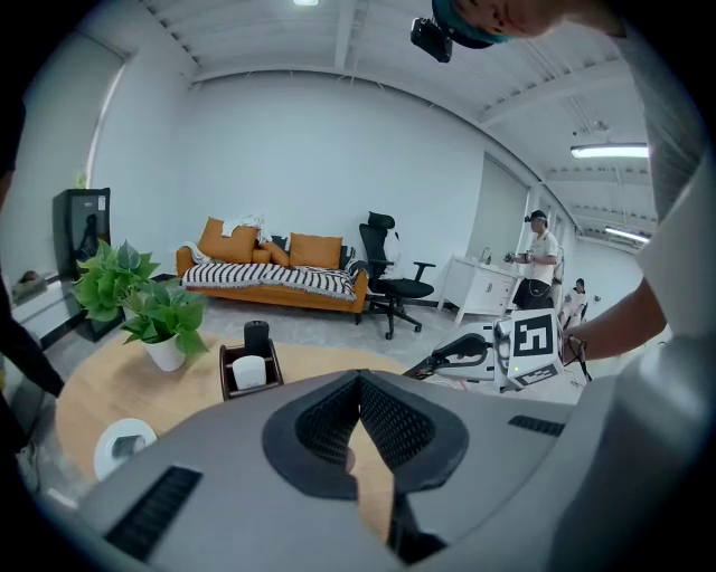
* **depth of pixel (x=394, y=151) (m):** 1.61
* **depth of pixel (x=266, y=196) (m):** 1.57
* **depth of pixel (x=460, y=284) (m):** 1.98
* **depth of pixel (x=449, y=238) (m):** 2.06
* **depth of pixel (x=450, y=187) (m):** 1.83
* **depth of pixel (x=293, y=234) (m):** 1.67
